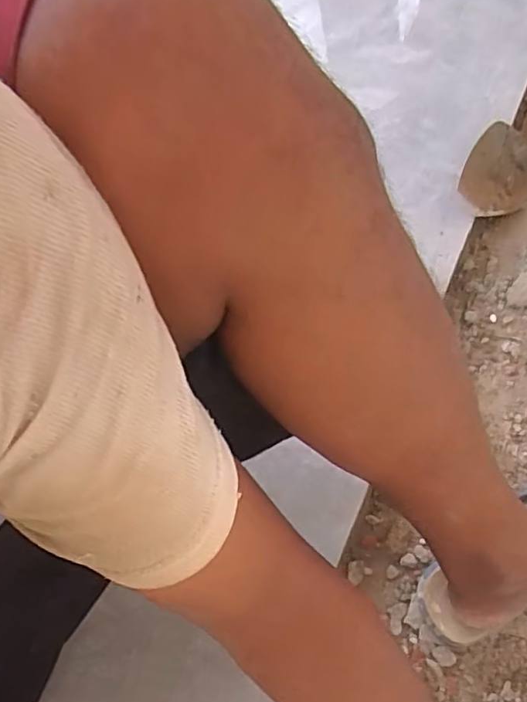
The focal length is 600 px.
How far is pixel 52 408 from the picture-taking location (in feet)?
0.646

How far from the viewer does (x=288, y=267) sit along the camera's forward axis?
0.235m

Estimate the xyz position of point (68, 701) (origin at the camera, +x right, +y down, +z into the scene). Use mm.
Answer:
(-161, 300, 494)

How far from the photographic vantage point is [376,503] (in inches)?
22.00

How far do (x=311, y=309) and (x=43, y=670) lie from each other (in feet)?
1.199

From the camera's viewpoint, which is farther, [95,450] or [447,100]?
[447,100]

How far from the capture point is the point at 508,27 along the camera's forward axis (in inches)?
28.98

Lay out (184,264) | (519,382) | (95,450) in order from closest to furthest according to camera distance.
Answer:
(95,450)
(184,264)
(519,382)

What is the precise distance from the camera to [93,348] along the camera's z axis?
0.656 feet

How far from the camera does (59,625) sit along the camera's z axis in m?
0.441

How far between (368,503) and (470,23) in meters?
0.588

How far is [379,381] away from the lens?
276 mm

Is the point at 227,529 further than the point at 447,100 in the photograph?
No

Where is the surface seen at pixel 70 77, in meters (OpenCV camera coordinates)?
(-0.055, -0.080, 0.215)

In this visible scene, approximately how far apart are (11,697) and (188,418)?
32.1 cm

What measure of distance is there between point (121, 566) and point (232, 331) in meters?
0.107

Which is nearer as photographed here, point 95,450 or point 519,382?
point 95,450

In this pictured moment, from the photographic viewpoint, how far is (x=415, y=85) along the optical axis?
2.416 feet

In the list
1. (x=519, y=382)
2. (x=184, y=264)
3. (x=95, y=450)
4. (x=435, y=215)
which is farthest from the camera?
(x=435, y=215)

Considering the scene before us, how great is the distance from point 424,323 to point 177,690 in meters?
0.380

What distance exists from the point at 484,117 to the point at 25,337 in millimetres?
649

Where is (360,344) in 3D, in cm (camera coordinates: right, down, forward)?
(4.5, 0.0, 26.3)

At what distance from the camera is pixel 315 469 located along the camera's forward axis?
54.3 cm
